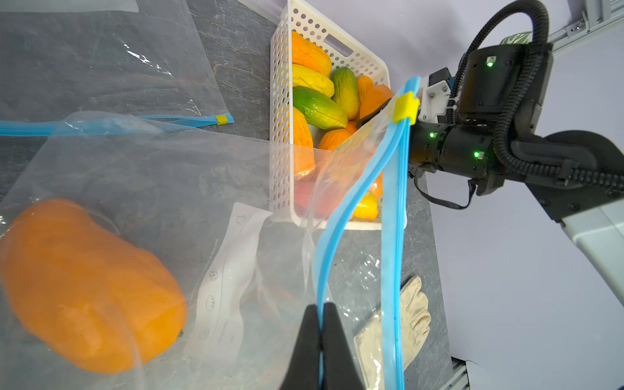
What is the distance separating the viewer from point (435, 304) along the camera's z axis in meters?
0.577

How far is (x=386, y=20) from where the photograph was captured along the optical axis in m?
0.464

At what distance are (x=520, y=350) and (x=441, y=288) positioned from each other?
7.73 inches

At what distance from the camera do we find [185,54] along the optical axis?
30.0 centimetres

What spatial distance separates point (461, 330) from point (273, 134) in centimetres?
70.4

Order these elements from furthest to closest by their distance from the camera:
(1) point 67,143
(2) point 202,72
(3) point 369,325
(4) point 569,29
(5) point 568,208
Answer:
(4) point 569,29
(3) point 369,325
(2) point 202,72
(1) point 67,143
(5) point 568,208

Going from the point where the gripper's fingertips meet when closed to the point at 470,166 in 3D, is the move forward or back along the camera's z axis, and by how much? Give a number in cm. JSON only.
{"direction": "forward", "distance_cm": 11.5}

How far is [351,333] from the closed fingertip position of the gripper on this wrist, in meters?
0.346

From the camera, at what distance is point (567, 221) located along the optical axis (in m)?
0.178

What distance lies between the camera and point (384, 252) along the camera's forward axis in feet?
0.397

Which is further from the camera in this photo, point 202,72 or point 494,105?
point 202,72

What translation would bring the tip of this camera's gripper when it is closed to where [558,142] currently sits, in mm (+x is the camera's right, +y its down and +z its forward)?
(185, -86, 71)

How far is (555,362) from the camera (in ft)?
1.586

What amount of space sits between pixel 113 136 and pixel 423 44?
62.1cm

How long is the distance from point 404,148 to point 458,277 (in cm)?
67.1

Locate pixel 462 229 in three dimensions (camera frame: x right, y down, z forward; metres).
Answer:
(0.424, 0.099, 0.628)

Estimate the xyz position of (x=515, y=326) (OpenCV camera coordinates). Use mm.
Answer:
(490, 307, 532)

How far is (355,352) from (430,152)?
0.337 metres

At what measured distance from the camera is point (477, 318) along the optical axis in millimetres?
588

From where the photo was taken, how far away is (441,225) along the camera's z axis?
670mm

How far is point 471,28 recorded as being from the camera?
49.1cm

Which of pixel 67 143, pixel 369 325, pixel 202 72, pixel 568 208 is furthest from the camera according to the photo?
pixel 369 325

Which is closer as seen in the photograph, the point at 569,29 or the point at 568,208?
the point at 568,208

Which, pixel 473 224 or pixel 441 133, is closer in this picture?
pixel 441 133

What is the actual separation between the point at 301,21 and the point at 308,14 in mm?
16

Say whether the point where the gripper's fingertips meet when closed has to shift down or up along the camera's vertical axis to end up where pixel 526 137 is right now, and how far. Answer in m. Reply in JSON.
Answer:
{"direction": "up", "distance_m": 0.092}

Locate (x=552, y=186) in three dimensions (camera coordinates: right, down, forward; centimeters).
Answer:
(18.5, -0.5, 17.0)
